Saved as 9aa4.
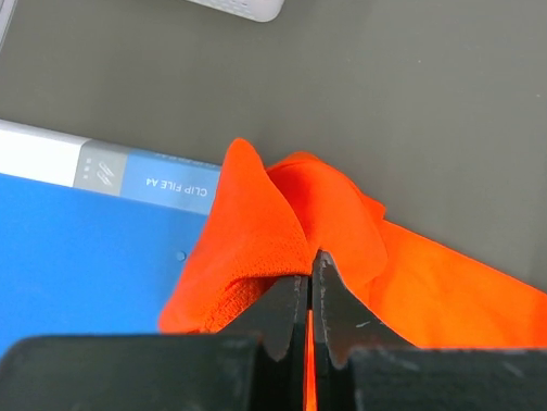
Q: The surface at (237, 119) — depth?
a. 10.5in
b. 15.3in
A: b
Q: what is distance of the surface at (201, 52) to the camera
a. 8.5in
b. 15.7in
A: b
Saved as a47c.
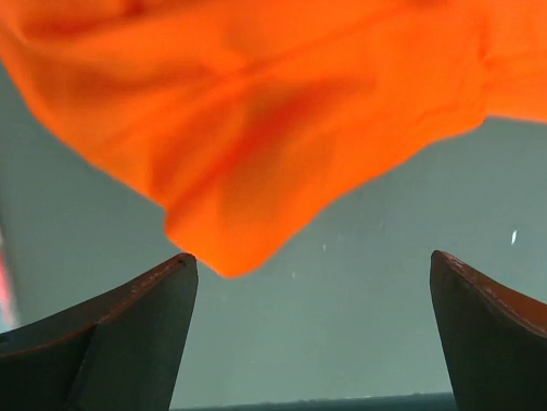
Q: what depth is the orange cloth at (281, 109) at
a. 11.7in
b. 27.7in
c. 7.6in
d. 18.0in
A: c
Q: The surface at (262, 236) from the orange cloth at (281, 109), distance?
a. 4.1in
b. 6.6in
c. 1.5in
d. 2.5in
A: d
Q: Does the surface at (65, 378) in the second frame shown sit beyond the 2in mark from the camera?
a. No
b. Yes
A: b
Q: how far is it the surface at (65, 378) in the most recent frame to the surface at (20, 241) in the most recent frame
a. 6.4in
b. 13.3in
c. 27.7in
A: a
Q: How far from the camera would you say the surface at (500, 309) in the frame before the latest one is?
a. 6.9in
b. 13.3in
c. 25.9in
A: b
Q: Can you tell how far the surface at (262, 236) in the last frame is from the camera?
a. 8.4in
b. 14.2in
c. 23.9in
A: a
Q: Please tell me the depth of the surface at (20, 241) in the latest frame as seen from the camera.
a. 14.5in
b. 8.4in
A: b
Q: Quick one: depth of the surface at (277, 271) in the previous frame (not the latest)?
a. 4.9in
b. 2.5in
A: a
